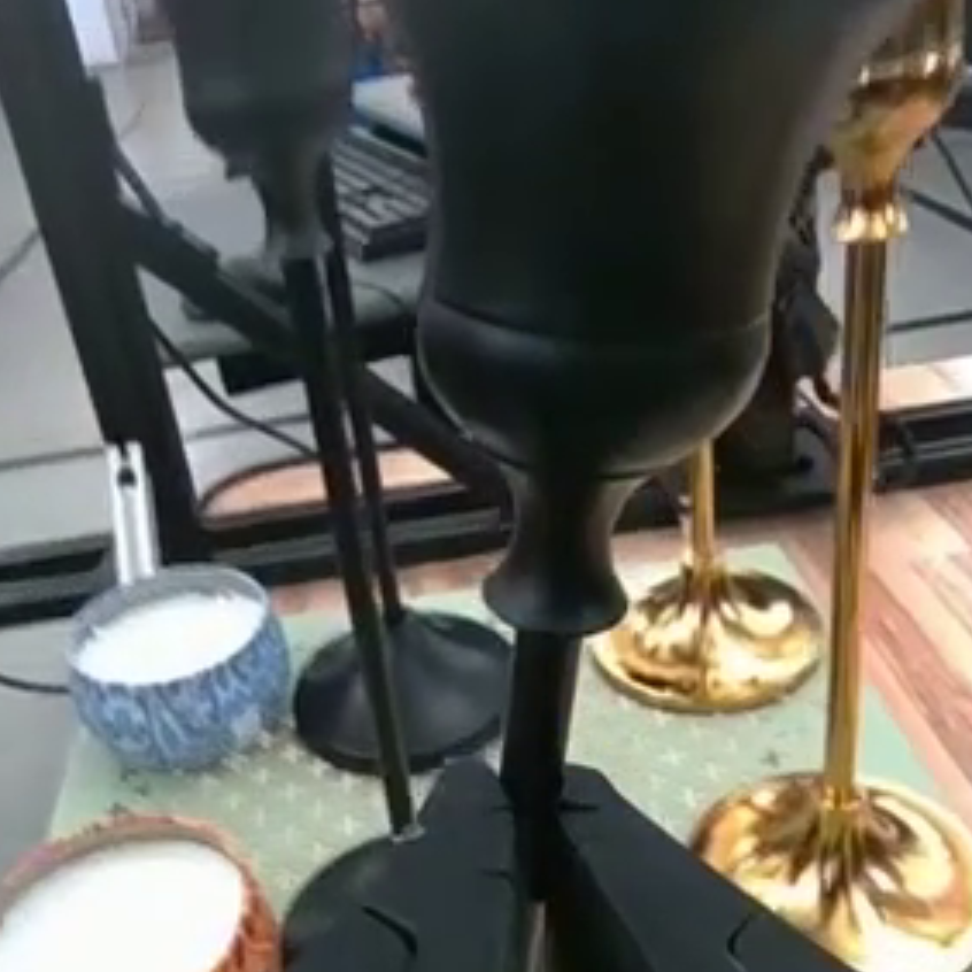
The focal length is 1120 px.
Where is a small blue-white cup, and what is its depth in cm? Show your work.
Location: (177, 715)
Edges: (81, 709), (283, 631)
Span in pixels = sqrt((283 - 81)^2 + (709 - 631)^2) = 217 px
Physical span ≈ 5.9 cm
Depth = focal length * physical span / span in pixels = 1120 * 5.9 / 217 = 30.5 cm
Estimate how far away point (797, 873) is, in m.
0.239
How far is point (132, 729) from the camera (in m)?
0.301
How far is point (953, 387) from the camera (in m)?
0.790
